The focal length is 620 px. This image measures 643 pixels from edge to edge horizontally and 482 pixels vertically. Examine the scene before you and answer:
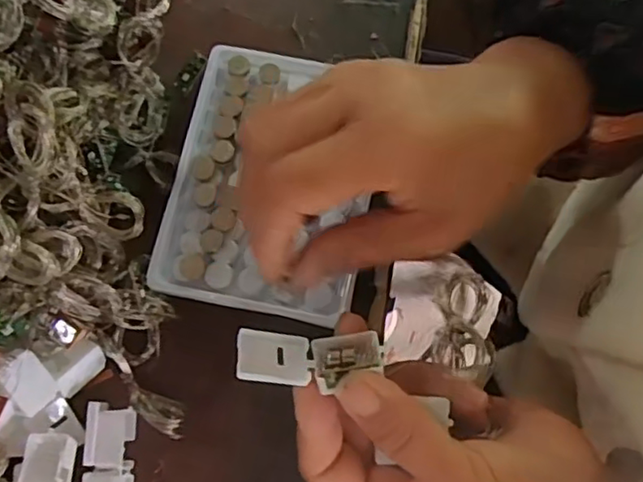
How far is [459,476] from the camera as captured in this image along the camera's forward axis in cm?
21.3

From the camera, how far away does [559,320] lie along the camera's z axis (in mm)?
315

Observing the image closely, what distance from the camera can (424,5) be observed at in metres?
0.350

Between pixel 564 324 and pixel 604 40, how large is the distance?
0.138 metres

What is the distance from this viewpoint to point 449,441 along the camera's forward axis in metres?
0.221

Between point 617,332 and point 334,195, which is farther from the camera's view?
point 617,332

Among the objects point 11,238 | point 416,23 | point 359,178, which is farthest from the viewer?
point 416,23

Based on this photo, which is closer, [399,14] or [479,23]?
[399,14]

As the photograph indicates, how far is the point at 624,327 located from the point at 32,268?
0.784 feet

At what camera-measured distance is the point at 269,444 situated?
28.6cm

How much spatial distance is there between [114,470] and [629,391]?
215mm

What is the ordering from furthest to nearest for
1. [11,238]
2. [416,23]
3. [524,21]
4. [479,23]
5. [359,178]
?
[479,23] → [416,23] → [524,21] → [11,238] → [359,178]

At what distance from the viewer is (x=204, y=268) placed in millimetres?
285

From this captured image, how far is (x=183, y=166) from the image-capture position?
0.300m

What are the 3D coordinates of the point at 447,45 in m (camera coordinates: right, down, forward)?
(0.199, -0.308, 0.976)

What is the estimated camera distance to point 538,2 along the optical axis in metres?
0.250

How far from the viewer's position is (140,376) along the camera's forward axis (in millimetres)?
285

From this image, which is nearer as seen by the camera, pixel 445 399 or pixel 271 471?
pixel 445 399

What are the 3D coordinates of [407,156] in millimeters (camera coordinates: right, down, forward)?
(28, -28, 204)

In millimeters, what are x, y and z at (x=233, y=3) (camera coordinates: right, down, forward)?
(-50, -135, 348)

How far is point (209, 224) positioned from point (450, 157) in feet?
0.414

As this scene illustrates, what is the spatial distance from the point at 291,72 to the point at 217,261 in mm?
106

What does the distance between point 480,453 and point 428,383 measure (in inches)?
1.31
